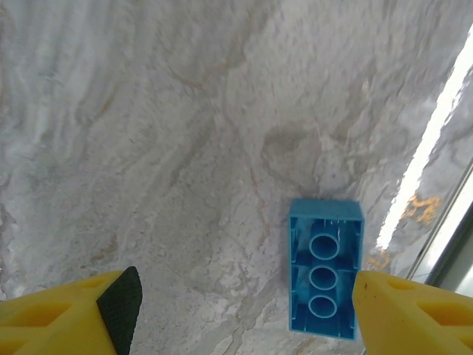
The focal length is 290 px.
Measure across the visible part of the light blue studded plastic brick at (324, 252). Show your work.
Real size ≈ 6.6 cm
Edge pixels: (320, 334), (327, 200)
Size in the image = sqrt((327 - 320)^2 + (334 - 200)^2) = 134 px
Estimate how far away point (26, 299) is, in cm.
7.0
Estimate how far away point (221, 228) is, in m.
0.166
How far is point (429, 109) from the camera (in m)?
0.120
